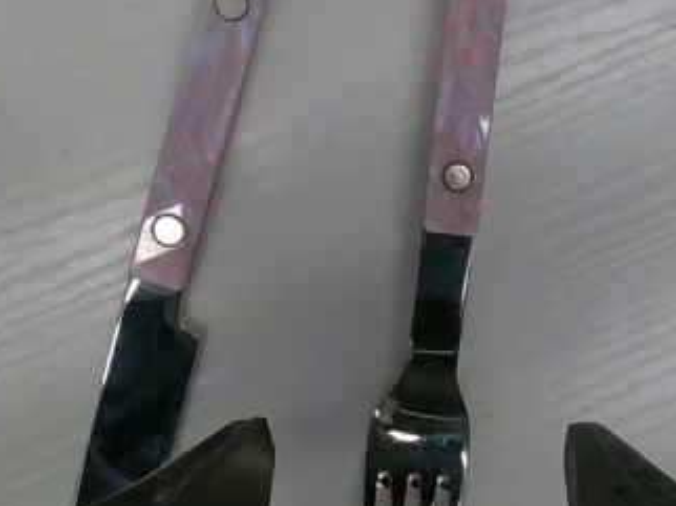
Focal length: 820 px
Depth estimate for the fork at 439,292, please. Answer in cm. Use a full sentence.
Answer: In camera coordinates, the fork at 439,292 has a depth of 18.1 centimeters.
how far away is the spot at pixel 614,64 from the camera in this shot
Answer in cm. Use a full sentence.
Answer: Seen from the camera, the spot at pixel 614,64 lies at a depth of 17.9 centimeters.
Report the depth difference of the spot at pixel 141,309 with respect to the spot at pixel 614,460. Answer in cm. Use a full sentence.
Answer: How much farther the spot at pixel 141,309 is than the spot at pixel 614,460 from the camera: 7.5 centimeters.
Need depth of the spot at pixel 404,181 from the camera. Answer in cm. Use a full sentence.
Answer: The spot at pixel 404,181 appears at a camera distance of 18.2 centimeters.
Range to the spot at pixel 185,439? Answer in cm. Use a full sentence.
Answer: Along the camera's viewing axis, the spot at pixel 185,439 is 19.2 centimeters out.
